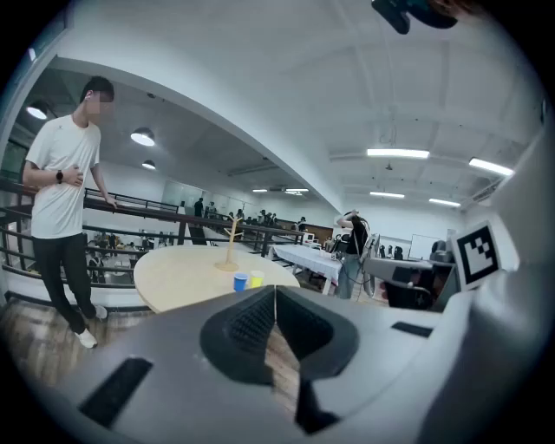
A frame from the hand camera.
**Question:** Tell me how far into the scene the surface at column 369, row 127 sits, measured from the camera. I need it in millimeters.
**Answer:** 2070 millimeters

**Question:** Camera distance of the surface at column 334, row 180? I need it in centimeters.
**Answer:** 417.6 centimeters

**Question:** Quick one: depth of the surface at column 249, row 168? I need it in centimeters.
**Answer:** 545.1 centimeters

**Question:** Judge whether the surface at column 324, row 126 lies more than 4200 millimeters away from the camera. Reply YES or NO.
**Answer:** NO

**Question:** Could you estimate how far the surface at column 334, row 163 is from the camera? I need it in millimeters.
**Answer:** 3812 millimeters

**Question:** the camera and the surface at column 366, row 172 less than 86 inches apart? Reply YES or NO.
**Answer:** NO

